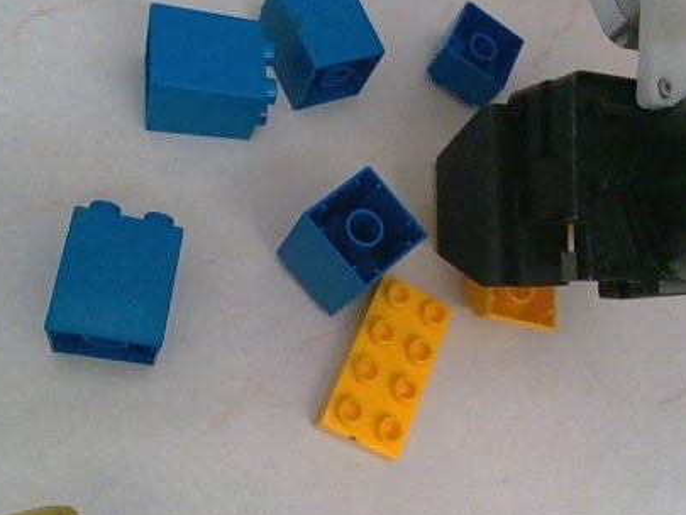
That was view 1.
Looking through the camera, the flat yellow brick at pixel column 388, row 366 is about 24.2cm away.
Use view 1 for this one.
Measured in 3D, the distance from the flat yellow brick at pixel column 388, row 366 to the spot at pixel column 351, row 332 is 2.0cm.
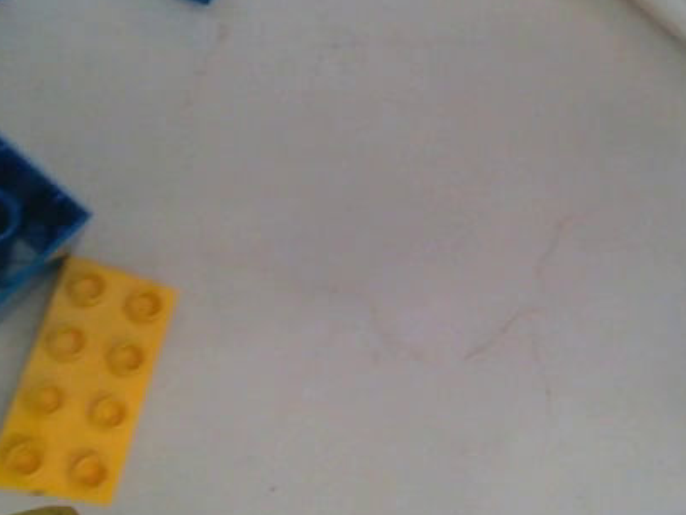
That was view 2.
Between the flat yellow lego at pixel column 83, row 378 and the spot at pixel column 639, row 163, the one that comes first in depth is the flat yellow lego at pixel column 83, row 378.
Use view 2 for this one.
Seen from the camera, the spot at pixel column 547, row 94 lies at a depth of 30.9cm.
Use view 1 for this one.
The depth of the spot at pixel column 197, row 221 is 24.7cm.
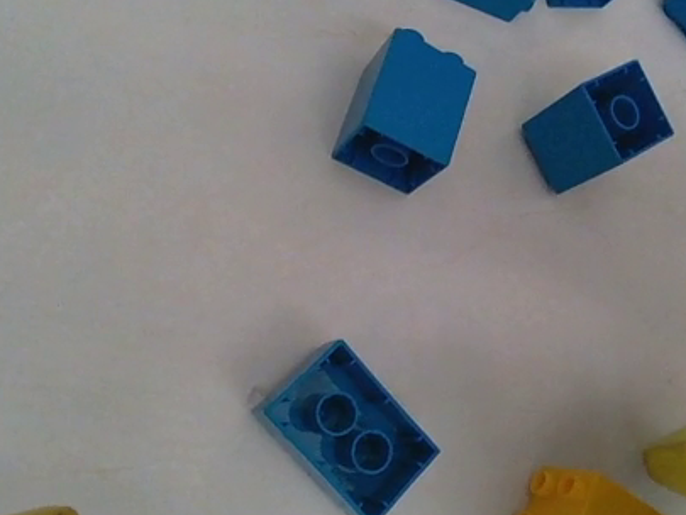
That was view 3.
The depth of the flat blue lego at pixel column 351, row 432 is 19.9cm.
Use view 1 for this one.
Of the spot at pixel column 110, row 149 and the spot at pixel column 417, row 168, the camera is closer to the spot at pixel column 110, row 149.
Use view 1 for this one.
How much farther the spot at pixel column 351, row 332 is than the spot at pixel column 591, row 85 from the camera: 6.5cm.
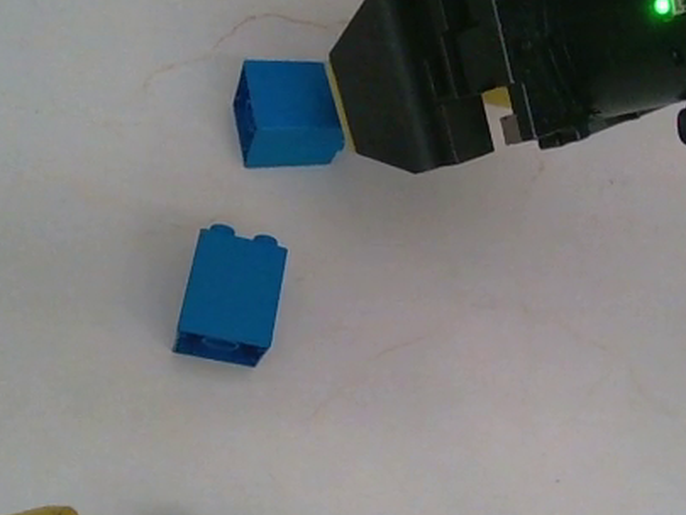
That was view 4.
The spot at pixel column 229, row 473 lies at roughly 24.2cm from the camera.
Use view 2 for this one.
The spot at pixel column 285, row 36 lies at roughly 25.1cm from the camera.
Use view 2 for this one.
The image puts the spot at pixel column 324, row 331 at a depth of 23.3cm.
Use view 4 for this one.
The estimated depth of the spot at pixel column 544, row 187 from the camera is 33.2cm.
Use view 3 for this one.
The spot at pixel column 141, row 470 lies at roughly 19.5cm from the camera.
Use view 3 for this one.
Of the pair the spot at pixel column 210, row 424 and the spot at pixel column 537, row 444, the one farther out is the spot at pixel column 537, row 444.
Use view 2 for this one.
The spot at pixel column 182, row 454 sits 20.4cm from the camera.
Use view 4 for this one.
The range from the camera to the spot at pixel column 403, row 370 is 27.5cm.
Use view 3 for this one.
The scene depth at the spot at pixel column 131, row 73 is 22.0cm.
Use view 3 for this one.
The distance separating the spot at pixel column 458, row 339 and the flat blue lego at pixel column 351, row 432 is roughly 6.0cm.
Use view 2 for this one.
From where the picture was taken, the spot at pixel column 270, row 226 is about 23.3cm away.
